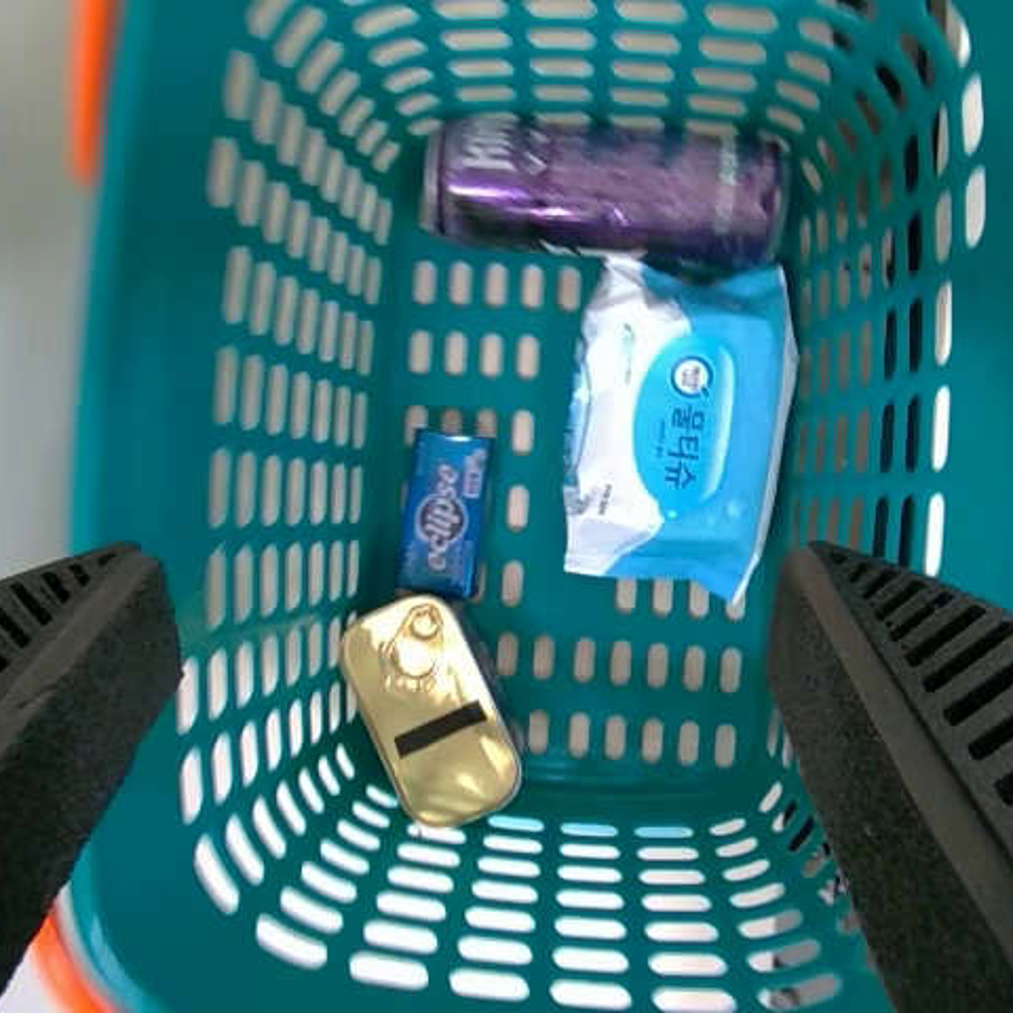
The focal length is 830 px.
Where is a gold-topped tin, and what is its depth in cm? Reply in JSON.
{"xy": [431, 710], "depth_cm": 35.6}
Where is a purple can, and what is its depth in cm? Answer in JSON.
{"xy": [604, 188], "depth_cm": 35.6}
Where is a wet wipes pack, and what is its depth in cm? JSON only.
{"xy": [678, 435], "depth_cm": 36.7}
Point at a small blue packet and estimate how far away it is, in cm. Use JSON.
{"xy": [448, 513], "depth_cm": 38.5}
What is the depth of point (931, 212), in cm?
26.7
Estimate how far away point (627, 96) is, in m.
0.358
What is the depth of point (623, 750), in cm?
40.4
